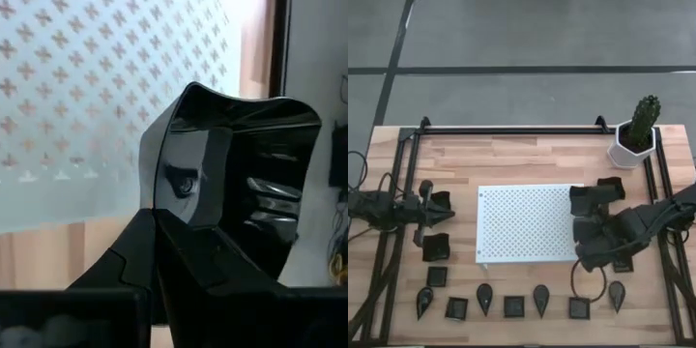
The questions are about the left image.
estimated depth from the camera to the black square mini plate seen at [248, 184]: 156 millimeters
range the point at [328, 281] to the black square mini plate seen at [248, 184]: 2923 millimeters
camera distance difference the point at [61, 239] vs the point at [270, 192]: 155 millimeters
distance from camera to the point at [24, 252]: 286 millimeters
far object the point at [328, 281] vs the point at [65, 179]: the point at [328, 281]
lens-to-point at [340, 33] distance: 2472 millimeters
